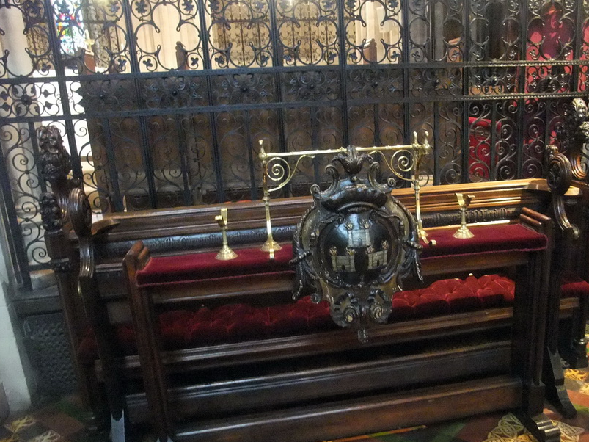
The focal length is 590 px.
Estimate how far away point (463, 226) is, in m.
3.043
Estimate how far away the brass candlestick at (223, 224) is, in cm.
283.2
